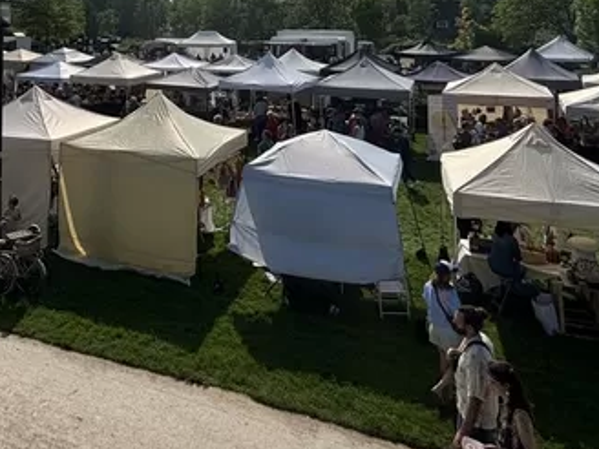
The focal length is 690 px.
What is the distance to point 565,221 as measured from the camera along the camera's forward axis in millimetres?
8387

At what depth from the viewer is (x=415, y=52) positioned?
41616 mm

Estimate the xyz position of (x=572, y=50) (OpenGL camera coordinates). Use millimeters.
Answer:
(12584, 8350, -35888)

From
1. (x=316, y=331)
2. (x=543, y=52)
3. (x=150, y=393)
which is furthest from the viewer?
(x=543, y=52)

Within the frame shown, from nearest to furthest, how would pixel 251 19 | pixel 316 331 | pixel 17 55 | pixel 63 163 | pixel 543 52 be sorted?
1. pixel 316 331
2. pixel 63 163
3. pixel 17 55
4. pixel 543 52
5. pixel 251 19

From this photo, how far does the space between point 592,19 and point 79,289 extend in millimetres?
40453

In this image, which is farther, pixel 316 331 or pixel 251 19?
pixel 251 19

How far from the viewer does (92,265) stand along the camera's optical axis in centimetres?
998

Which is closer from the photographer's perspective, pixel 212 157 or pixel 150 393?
pixel 150 393

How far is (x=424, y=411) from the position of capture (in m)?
6.80

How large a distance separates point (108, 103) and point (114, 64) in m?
1.36

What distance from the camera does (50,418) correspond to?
19.6 ft

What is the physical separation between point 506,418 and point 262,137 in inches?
571

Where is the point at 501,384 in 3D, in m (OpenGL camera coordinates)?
(1.16, -0.95, -4.48)

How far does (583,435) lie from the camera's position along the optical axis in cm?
676

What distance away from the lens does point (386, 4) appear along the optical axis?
2867 inches

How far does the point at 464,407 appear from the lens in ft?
17.1

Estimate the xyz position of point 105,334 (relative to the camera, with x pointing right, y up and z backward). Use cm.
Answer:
(-227, -130, -779)

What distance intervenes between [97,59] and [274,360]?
26.4m

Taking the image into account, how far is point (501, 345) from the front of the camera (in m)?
8.55

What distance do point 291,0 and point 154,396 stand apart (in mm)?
74449

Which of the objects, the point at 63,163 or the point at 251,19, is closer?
the point at 63,163

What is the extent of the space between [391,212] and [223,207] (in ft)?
18.1
